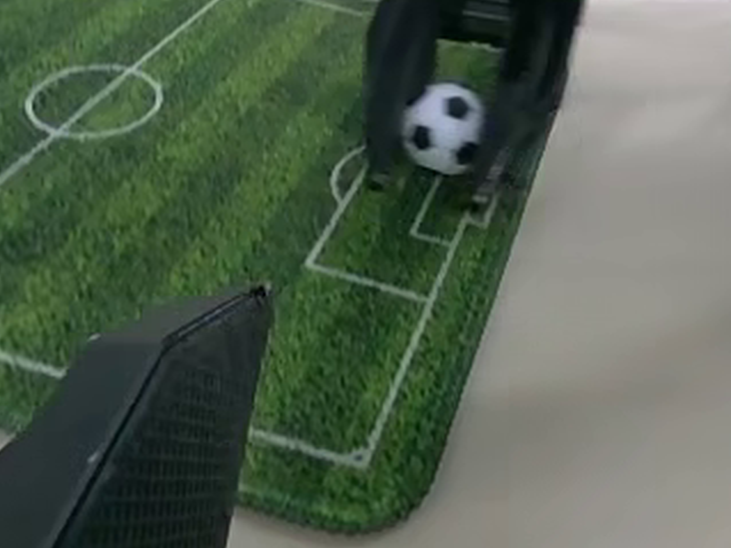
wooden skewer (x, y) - wooden skewer not found
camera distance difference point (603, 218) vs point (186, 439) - 15 centimeters
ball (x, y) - (443, 127)
